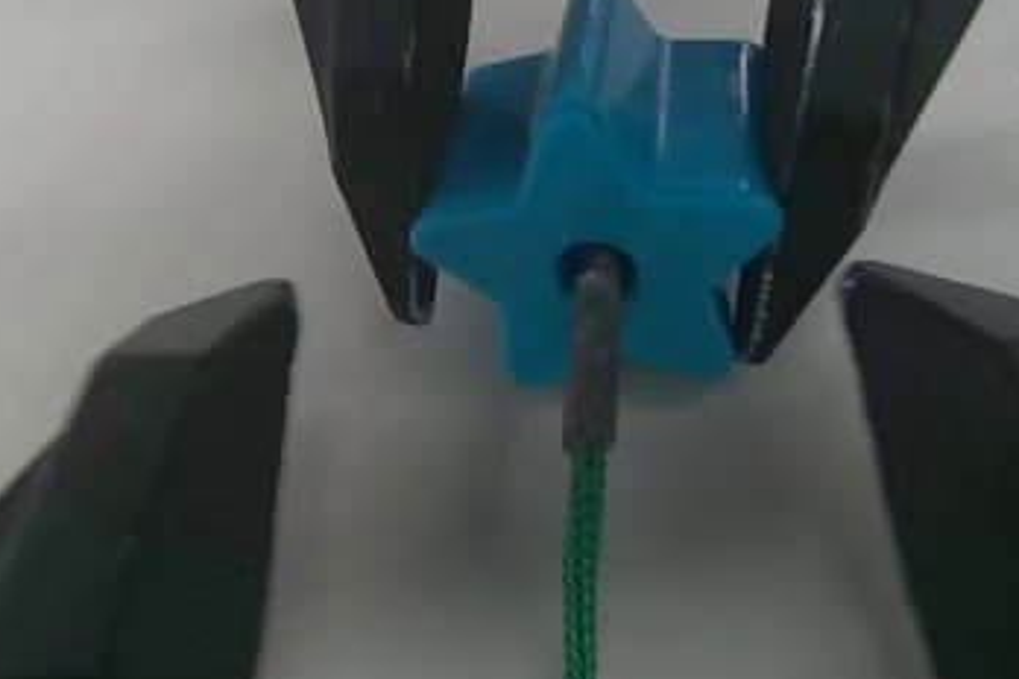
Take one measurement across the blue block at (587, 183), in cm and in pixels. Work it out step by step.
Real size ~ 2.9 cm
Endpoints: (454, 135), (762, 248)
Size in the image = sqrt((762 - 454)**2 + (248 - 135)**2) = 328 px
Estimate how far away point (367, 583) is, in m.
0.099
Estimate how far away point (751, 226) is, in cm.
9.0
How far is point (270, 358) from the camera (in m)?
0.083
